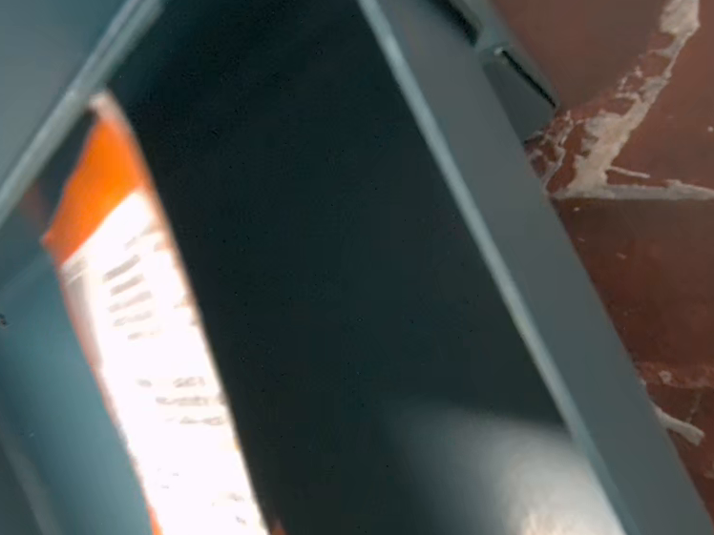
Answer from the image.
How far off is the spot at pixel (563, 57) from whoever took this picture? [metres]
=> 0.201 m.
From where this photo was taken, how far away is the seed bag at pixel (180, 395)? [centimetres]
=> 10.5 cm.
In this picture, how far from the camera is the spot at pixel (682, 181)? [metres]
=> 0.187 m.
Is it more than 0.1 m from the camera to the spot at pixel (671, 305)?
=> Yep.
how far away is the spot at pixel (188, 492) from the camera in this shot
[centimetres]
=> 10.9 cm.
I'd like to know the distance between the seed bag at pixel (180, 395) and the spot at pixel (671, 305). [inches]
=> 5.7 in.
